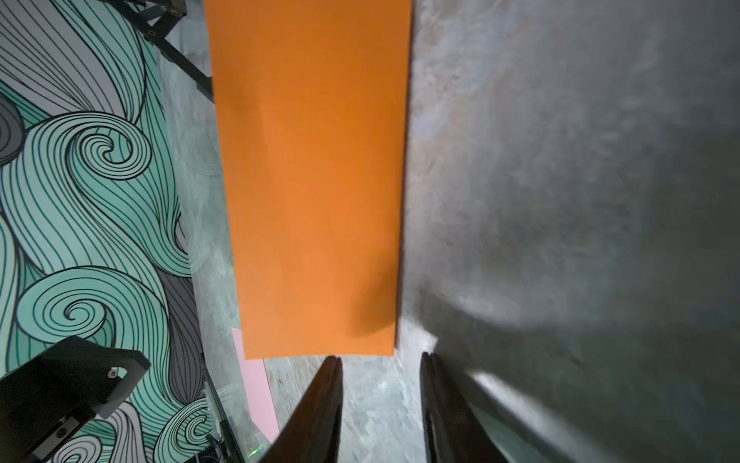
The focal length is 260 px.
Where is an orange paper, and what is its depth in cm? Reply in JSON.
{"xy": [309, 66], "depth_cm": 8.8}
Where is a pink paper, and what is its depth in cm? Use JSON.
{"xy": [263, 415], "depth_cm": 28.7}
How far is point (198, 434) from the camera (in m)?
0.72
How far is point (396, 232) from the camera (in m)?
0.10
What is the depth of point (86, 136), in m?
0.47
